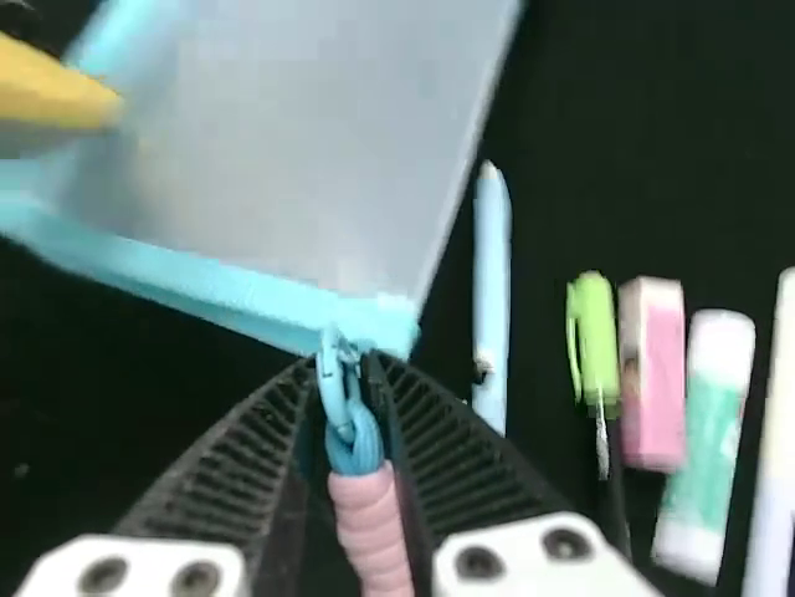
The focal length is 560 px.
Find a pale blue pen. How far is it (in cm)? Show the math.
Position in the image: (491, 286)
Edges: (473, 297), (509, 298)
Apparent size = sqrt((509 - 473)^2 + (298 - 297)^2) = 36 px
Real size ≈ 1.3 cm
Depth = focal length * real size / apparent size = 560 * 1.3 / 36 = 20.2 cm
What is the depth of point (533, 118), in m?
0.222
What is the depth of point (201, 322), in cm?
19.0
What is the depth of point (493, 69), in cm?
22.8
